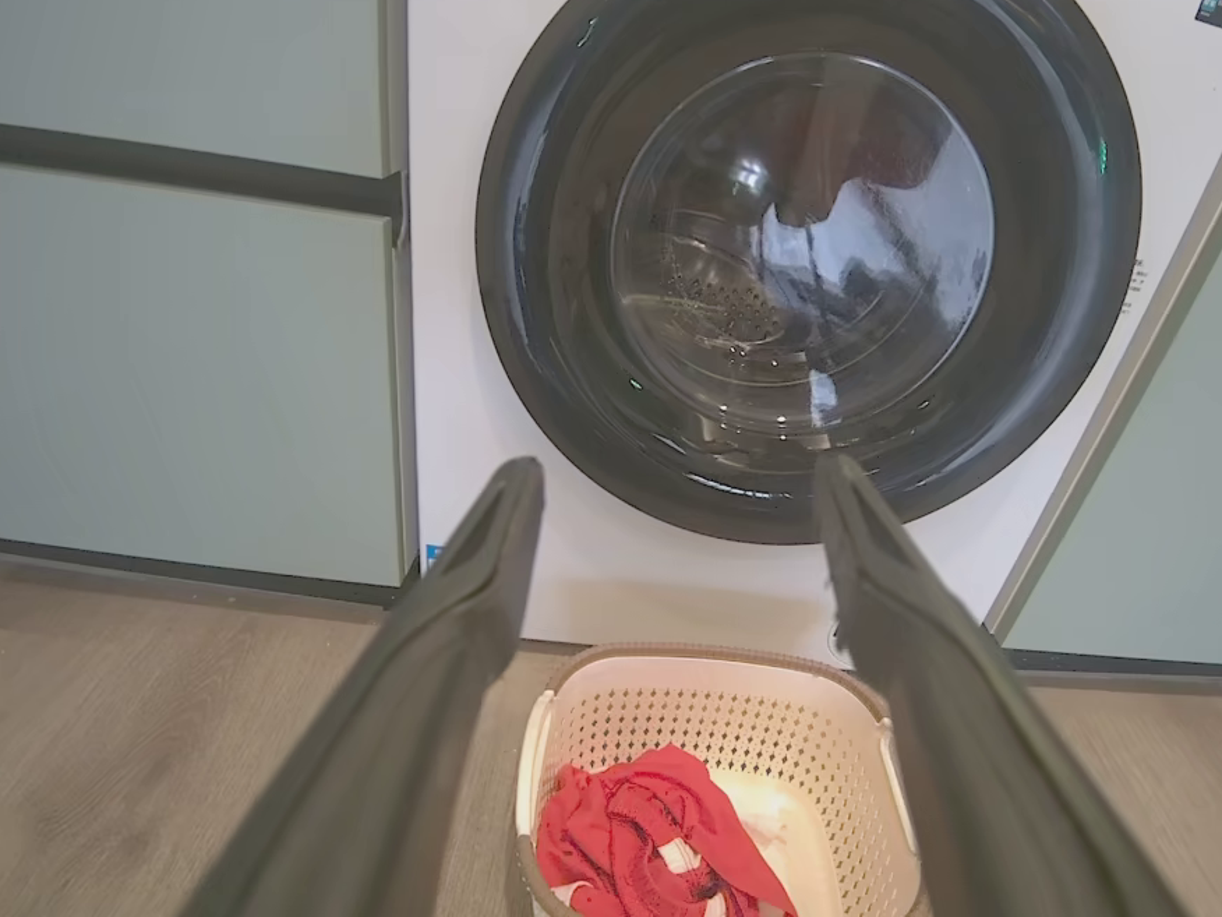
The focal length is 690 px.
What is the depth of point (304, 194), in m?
0.504
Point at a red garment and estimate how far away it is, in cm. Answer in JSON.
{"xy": [639, 807], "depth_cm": 51.5}
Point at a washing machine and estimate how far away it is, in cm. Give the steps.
Pixel: (819, 140)
Opposite edges: (412, 286), (1154, 286)
Span in pixels = 1154 - 412 = 742 px
Actual span ~ 59.1 cm
Depth = focal length * actual span / span in pixels = 690 * 59.1 / 742 = 55.0 cm
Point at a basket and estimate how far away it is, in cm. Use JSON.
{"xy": [781, 723], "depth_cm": 63.3}
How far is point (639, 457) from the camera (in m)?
0.589
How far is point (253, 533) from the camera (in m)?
0.660
